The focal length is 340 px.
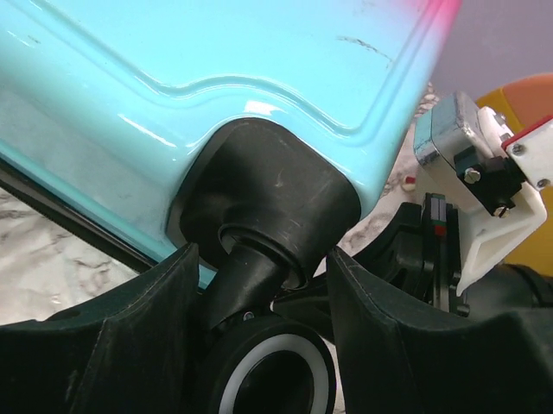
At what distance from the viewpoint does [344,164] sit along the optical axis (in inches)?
5.34

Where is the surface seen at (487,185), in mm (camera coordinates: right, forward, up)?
(78, 125, 10)

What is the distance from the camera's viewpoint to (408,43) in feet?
0.59

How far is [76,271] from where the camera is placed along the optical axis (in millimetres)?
296

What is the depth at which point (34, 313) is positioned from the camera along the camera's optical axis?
0.902 ft

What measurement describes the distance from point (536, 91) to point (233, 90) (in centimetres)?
31.3

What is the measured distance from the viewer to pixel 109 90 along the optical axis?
0.402 feet

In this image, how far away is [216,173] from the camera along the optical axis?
0.13 metres

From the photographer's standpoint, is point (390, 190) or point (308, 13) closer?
point (308, 13)

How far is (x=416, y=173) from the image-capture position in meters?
0.49

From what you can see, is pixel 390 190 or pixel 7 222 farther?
pixel 390 190

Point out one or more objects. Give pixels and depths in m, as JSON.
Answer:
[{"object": "teal shell", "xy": [216, 69], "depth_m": 0.136}, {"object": "black caster wheel", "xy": [268, 371], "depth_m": 0.111}]

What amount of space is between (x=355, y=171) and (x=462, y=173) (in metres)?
0.04

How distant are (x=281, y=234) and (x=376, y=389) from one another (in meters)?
0.06

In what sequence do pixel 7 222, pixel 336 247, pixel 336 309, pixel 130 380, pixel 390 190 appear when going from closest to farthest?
pixel 130 380
pixel 336 309
pixel 336 247
pixel 7 222
pixel 390 190

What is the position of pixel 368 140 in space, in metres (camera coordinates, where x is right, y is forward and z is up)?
(0.038, 0.144, 0.030)

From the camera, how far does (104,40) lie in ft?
0.42

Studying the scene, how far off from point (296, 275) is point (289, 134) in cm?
5.4
